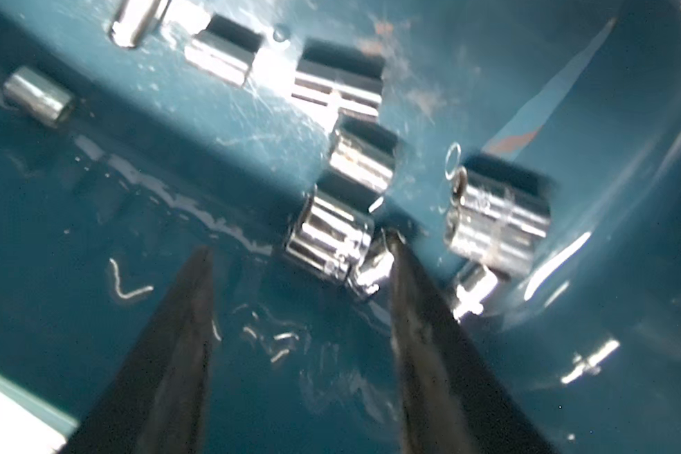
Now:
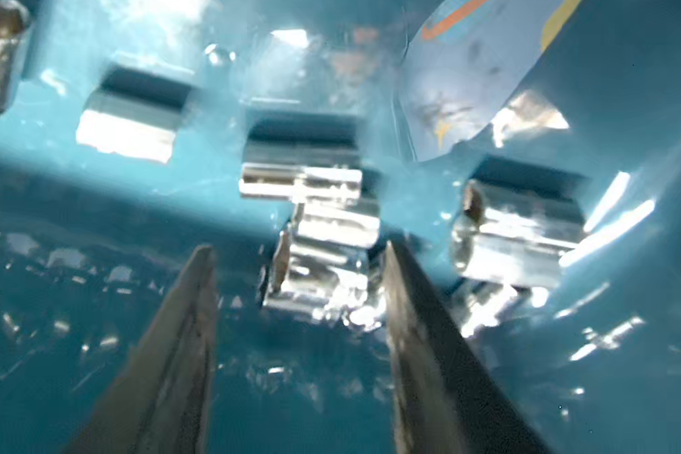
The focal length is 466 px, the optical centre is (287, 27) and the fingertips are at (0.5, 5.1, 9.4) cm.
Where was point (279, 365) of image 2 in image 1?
[288, 328]
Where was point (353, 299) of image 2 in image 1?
[357, 252]
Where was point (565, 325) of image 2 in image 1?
[538, 324]
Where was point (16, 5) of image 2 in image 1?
out of view
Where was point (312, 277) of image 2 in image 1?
[326, 228]
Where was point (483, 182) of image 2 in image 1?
[470, 170]
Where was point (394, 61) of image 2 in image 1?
[402, 53]
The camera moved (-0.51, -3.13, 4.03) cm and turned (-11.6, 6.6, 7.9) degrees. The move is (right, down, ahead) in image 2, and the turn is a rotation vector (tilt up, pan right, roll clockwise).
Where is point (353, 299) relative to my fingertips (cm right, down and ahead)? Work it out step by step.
In image 1: (357, 252)
Lens distortion: small
Without the rotation = (357, 252) rotated by (11.6, -6.6, -7.9) degrees = (321, 136)
Parallax in y = 136 − 299 = -163 px
Pixels from centre = 136 − 27 = 109 px
Depth = (focal length × move down − pixels from centre × move ahead) / parallax = (466 × (-3.13) − 109 × 4.03) / (-163) = (-1458.58 − 439.27) / (-163) = -1897.85 / (-163) = 11.6 cm
Right of the camera ≈ 1.7 cm
Down from the camera ≈ 6.3 cm
Offset = (right, down, depth) − fingertips = (1.7, 6.3, 11.6) − (0.5, 5.1, 9.4) = (1.2, 1.2, 2.2) cm
Between the fingers? no
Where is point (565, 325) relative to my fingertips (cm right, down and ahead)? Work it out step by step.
In image 1: (538, 324)
Lens distortion: small
Without the rotation = (538, 324) rotated by (11.6, -6.6, -7.9) degrees = (481, 166)
Parallax in y = 166 − 325 = -159 px
Pixels from centre = 166 − 27 = 139 px
Depth = (focal length × move down − pixels from centre × move ahead) / parallax = (466 × (-3.13) − 139 × 4.03) / (-159) = (-1458.58 − 560.17) / (-159) = -2018.75 / (-159) = 12.7 cm
Right of the camera ≈ 7.6 cm
Down from the camera ≈ 7.6 cm
Offset = (right, down, depth) − fingertips = (7.6, 7.6, 12.7) − (0.5, 5.1, 9.4) = (7.1, 2.5, 3.3) cm
Between the fingers? no
